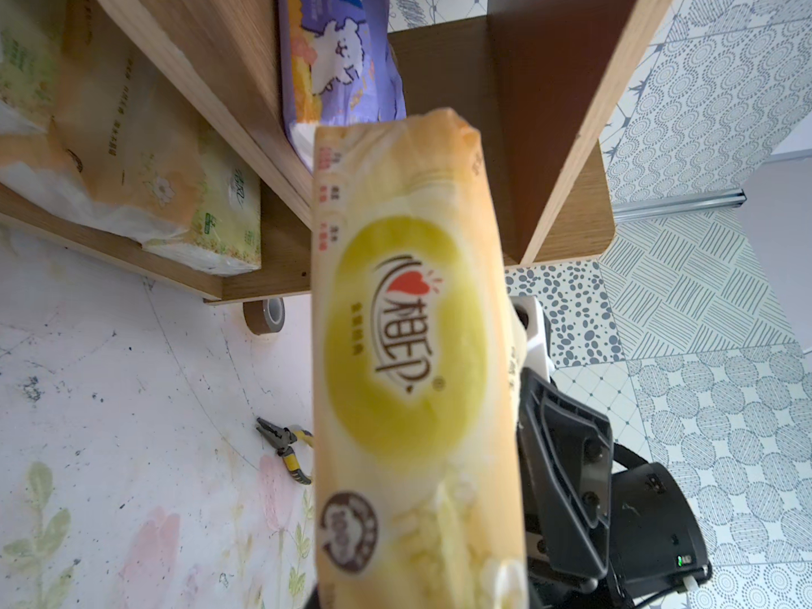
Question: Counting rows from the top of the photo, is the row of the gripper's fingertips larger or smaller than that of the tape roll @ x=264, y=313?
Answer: The row number is larger for the gripper's fingertips.

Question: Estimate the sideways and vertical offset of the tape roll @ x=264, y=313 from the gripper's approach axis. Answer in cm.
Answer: It's 18.7 cm left and 11.6 cm down.

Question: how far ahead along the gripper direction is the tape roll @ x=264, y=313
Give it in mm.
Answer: Approximately 345 mm.

